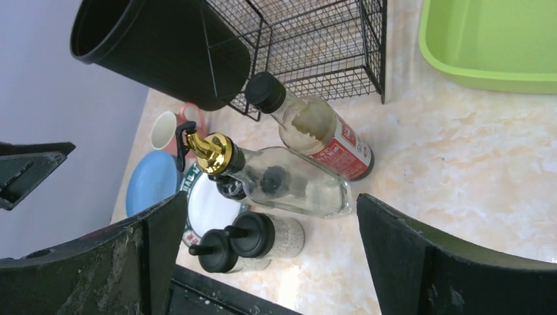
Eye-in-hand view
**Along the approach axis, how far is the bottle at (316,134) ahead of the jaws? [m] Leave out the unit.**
0.125

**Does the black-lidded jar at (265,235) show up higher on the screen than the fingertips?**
no

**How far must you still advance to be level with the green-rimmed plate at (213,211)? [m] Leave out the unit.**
0.207

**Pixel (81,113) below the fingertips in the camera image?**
no

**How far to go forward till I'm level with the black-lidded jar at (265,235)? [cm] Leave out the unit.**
8.2

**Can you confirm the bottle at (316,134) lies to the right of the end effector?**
yes

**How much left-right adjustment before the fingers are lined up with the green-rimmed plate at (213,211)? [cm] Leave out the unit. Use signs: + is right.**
-12.6

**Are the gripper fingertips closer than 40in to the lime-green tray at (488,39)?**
yes

